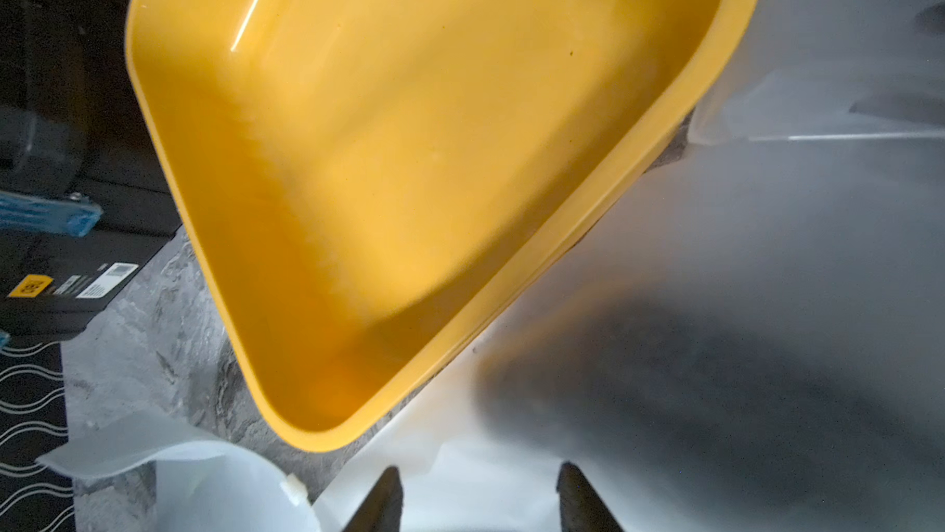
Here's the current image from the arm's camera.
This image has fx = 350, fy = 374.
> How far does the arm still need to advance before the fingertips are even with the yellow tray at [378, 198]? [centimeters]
15.9 cm.
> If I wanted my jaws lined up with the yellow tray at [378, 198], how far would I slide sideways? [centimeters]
Left: 6.9 cm.
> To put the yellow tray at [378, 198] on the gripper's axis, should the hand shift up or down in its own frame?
Up.
